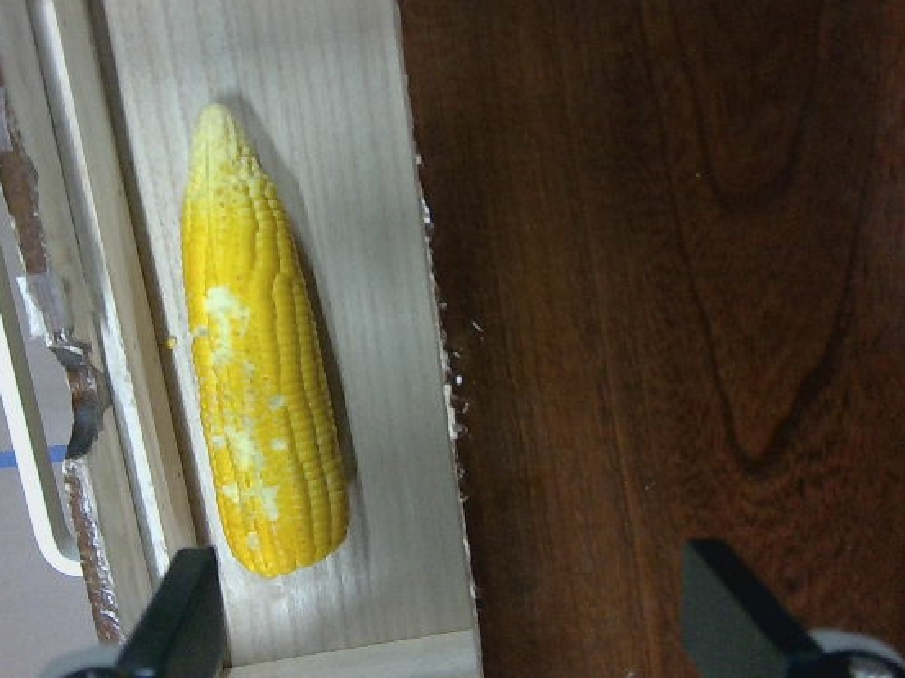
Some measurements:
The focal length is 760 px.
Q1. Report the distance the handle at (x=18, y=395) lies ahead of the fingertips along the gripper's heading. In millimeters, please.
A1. It's 138 millimeters.

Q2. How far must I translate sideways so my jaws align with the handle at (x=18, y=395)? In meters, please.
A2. Approximately 0.158 meters left.

